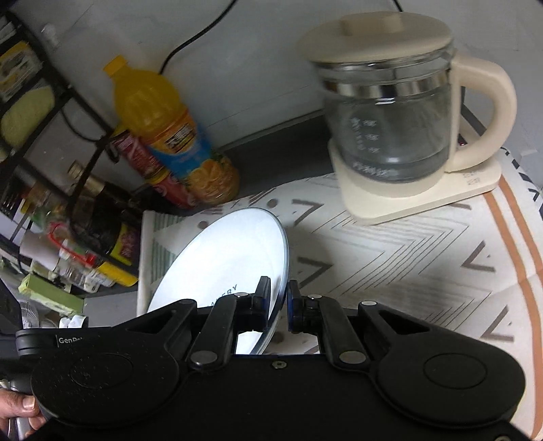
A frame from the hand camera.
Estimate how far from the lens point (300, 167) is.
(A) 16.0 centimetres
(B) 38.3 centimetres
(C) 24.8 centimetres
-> (B) 38.3 centimetres
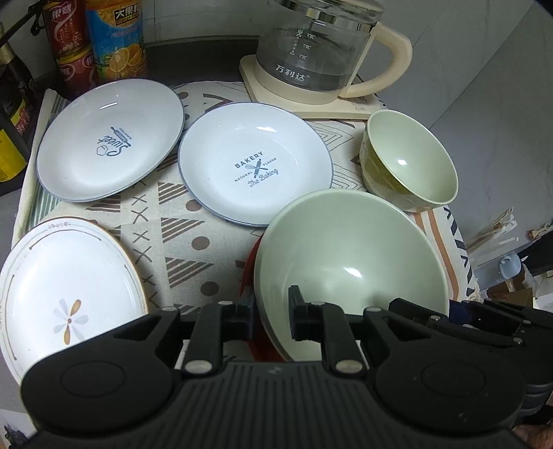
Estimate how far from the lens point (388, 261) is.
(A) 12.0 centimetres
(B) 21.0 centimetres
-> (B) 21.0 centimetres
